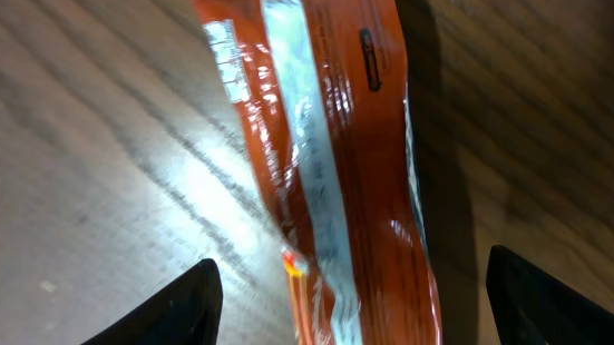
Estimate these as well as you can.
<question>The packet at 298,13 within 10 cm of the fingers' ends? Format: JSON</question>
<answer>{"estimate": true}</answer>
